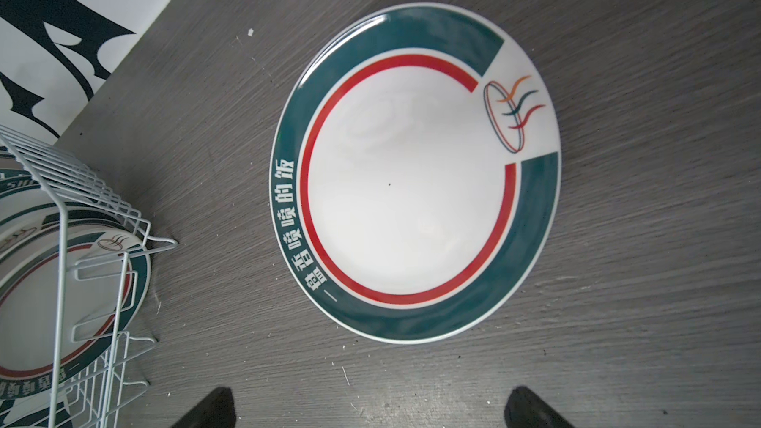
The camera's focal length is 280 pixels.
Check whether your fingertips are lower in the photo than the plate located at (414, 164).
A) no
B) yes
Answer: B) yes
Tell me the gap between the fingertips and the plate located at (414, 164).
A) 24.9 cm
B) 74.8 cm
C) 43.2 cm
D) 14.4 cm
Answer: D) 14.4 cm
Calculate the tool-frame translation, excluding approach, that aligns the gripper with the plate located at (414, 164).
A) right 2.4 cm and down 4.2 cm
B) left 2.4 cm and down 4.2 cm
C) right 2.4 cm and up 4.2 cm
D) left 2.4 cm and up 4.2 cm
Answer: C) right 2.4 cm and up 4.2 cm
